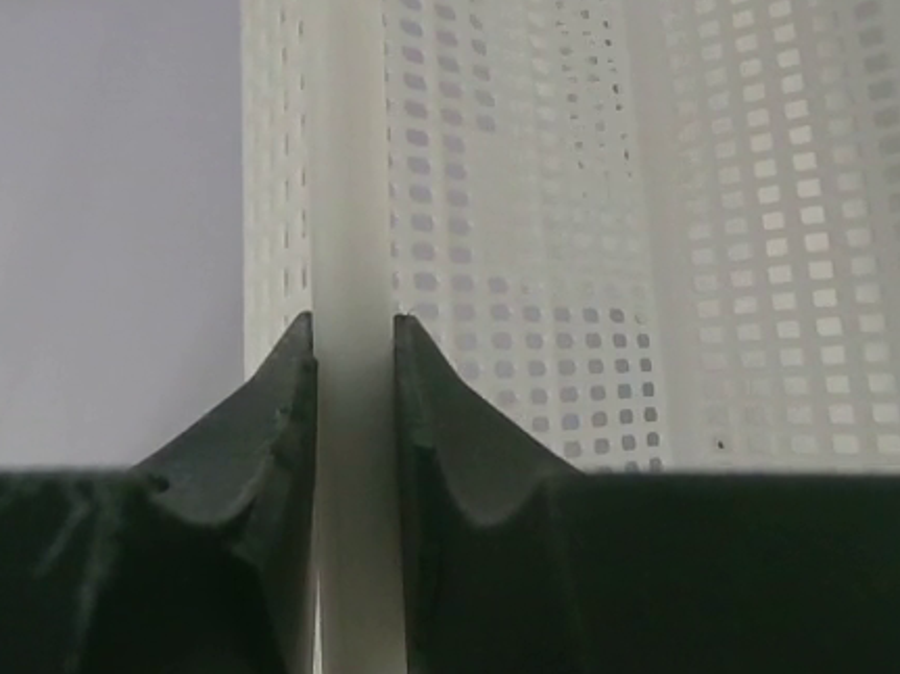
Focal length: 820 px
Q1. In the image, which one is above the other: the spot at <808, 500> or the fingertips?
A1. the fingertips

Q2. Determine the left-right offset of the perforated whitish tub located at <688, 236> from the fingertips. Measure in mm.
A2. 115 mm right

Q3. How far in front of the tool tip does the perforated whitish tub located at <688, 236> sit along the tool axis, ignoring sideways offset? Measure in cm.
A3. 10.3 cm

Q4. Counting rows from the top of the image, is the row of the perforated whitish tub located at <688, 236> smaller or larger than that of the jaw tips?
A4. smaller

